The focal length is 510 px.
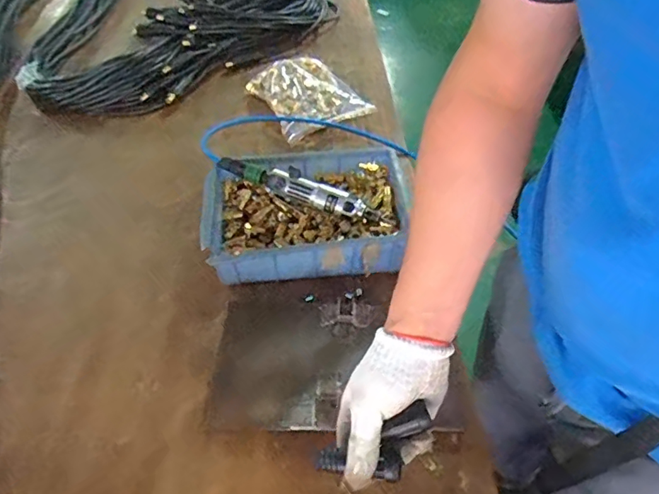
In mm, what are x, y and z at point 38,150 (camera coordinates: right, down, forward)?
(-560, -185, 977)

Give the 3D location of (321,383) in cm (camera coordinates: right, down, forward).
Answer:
(-1.0, 16.6, 61.7)

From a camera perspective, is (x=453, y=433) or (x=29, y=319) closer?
(x=453, y=433)

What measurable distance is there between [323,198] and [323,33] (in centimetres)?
73.2

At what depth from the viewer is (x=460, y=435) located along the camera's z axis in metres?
0.590

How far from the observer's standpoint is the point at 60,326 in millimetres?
684

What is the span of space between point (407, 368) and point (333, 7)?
1220 mm

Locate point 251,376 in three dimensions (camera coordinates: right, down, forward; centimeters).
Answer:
(-9.8, 16.3, 63.9)

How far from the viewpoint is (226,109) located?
1.086 m

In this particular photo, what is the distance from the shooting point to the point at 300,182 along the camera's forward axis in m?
0.757

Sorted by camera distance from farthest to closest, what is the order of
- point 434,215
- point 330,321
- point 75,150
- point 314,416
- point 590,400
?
1. point 75,150
2. point 330,321
3. point 314,416
4. point 590,400
5. point 434,215

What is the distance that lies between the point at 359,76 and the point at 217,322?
669 millimetres

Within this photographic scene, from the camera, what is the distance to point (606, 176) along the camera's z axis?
319 millimetres

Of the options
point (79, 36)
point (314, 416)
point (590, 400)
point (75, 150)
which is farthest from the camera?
point (79, 36)

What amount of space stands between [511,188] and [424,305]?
129 mm

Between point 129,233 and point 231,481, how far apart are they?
452 mm

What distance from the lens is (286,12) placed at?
127.1 centimetres

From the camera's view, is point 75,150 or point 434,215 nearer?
point 434,215

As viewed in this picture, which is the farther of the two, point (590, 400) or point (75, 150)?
point (75, 150)

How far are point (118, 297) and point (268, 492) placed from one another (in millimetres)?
347

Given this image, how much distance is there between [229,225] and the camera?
0.773 metres

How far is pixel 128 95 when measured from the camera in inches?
41.50

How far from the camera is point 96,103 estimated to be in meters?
1.045
